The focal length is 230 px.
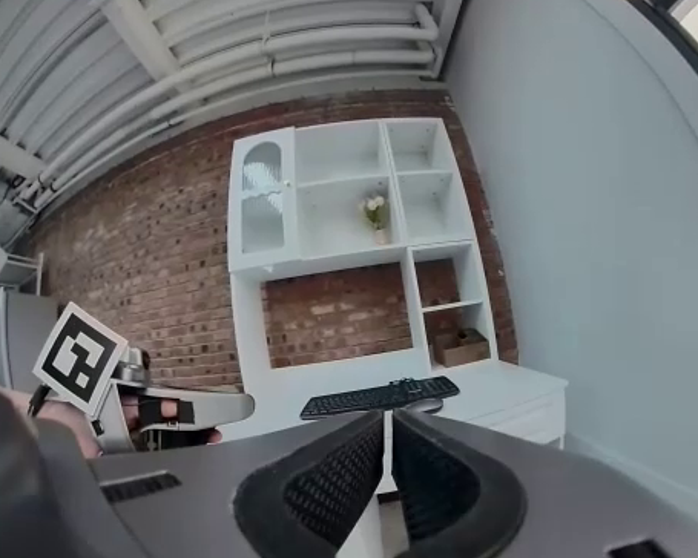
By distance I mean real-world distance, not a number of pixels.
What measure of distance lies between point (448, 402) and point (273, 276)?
88.3 centimetres

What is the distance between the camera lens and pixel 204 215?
1.310 m

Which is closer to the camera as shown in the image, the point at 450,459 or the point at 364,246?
the point at 450,459

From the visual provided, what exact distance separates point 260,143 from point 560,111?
4.094ft

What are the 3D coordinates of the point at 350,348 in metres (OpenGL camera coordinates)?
(0.003, -0.344, -1.115)

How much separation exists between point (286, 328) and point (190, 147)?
4.805ft

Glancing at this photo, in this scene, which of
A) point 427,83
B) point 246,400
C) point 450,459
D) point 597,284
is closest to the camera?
point 450,459

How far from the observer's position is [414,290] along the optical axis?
839 mm

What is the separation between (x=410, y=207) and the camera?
115.1cm

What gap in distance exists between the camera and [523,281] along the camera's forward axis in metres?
0.959

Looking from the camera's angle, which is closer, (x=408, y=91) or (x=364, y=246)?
(x=364, y=246)

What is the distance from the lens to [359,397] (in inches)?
24.84

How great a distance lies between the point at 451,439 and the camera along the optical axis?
65mm

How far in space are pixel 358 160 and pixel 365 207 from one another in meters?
0.381

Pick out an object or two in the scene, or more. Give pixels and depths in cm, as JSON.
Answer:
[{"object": "distant keyboard", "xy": [378, 397], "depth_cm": 60.9}]

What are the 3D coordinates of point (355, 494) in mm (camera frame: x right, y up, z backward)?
(-1, -86, -72)

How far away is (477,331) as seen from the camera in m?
0.865

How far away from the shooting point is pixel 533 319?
90.1cm
